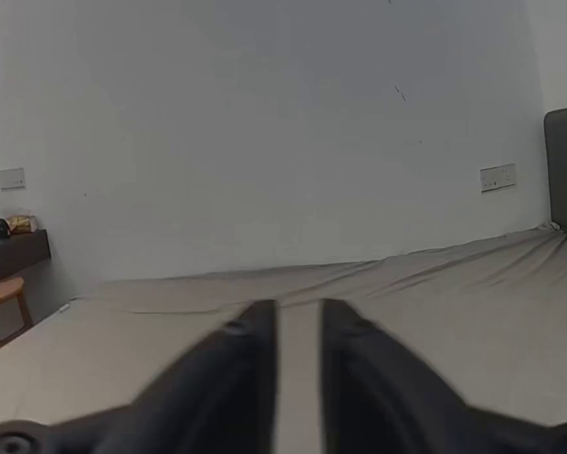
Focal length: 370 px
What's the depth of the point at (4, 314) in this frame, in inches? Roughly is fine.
55 inches
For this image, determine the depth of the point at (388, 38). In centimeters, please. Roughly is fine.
128 centimeters
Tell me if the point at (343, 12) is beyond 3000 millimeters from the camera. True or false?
false
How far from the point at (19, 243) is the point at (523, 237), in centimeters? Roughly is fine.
208 centimeters
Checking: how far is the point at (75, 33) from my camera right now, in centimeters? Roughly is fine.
133 centimeters
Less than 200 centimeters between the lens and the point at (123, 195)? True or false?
true
